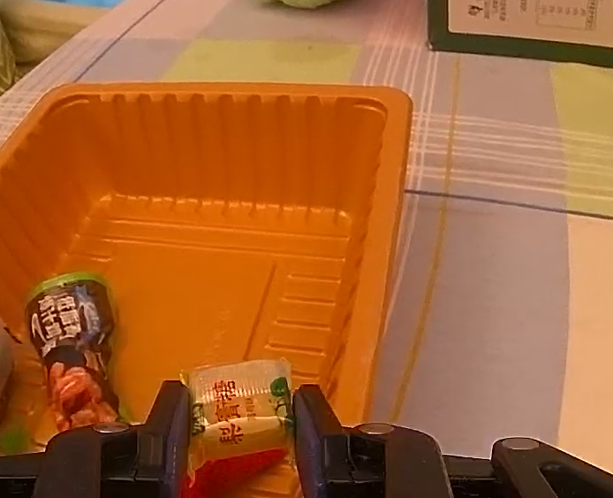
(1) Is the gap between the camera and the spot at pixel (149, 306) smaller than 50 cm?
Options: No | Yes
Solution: Yes
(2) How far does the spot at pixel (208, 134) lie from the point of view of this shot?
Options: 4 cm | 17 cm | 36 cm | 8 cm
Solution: 36 cm
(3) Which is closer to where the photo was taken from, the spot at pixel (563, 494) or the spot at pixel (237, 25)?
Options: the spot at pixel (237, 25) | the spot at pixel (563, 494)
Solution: the spot at pixel (563, 494)
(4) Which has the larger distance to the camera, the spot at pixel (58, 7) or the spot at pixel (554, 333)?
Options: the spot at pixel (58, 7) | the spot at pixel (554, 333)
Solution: the spot at pixel (58, 7)
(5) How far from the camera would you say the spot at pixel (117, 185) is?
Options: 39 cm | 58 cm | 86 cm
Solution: 39 cm
